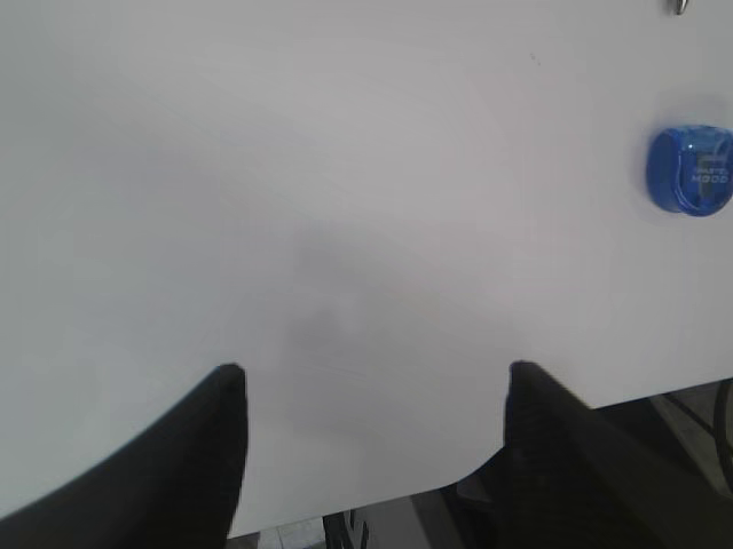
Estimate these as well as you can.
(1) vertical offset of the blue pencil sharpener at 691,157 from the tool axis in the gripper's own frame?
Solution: Shift 2.5 centimetres up.
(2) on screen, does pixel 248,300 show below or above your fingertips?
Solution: Pixel 248,300 appears above the fingertips in the image.
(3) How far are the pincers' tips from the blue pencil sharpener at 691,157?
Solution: The blue pencil sharpener at 691,157 is 19.9 centimetres away.
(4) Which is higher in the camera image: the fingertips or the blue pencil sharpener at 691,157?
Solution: The blue pencil sharpener at 691,157 is higher in the camera image.
